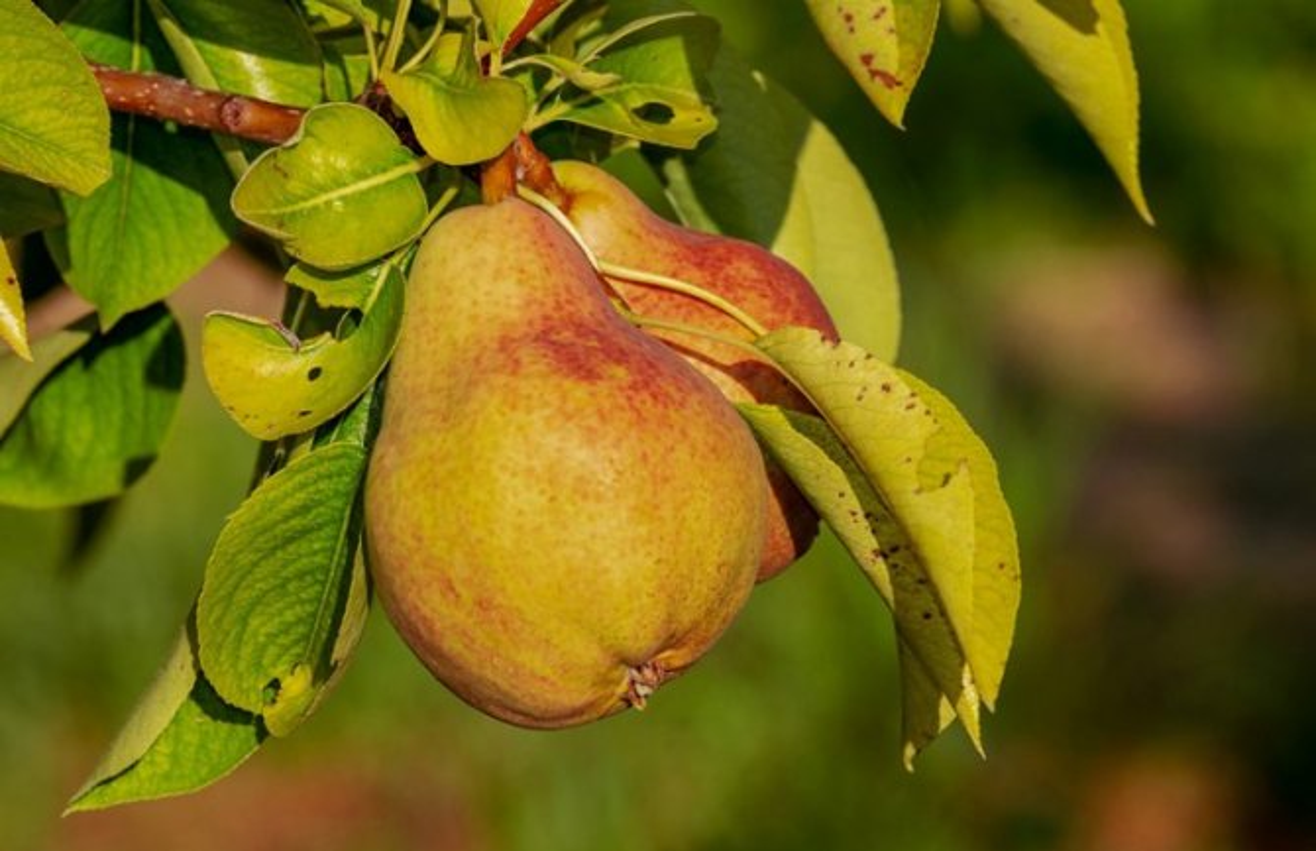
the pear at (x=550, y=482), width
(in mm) 68
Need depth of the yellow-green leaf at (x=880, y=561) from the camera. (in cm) 64.2
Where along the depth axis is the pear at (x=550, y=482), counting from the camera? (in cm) 59.1
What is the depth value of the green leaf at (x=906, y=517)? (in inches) 24.4
